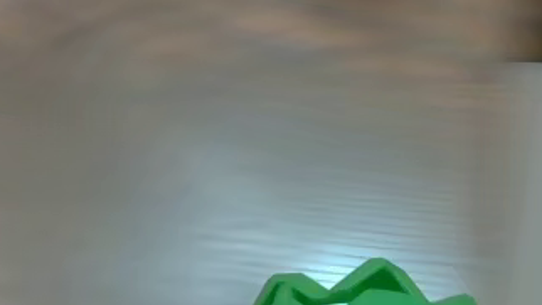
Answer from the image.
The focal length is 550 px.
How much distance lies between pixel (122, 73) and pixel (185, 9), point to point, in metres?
Approximately 0.04 m.

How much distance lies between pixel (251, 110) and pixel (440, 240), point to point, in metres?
Approximately 0.10 m.

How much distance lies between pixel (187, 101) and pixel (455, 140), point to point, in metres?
Approximately 0.11 m.

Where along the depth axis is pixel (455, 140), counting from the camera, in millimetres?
I'd estimate 223 mm.

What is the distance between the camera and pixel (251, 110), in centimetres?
Depth: 23 cm.

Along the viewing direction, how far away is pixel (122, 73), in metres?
0.23 m or so.

